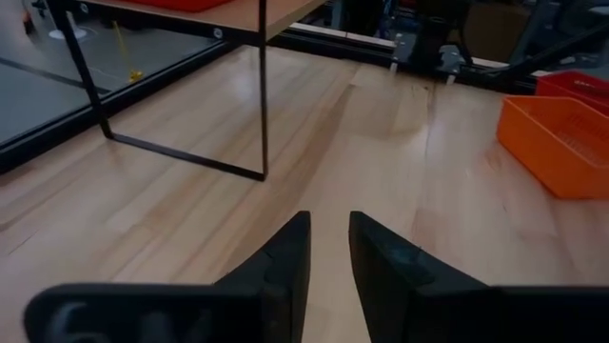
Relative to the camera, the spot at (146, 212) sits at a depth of 27 centimeters.
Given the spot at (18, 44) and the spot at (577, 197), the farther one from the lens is the spot at (18, 44).
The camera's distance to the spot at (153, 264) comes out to 24 centimeters.
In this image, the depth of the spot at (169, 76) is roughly 47 centimeters.
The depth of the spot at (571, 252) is 28 centimeters.
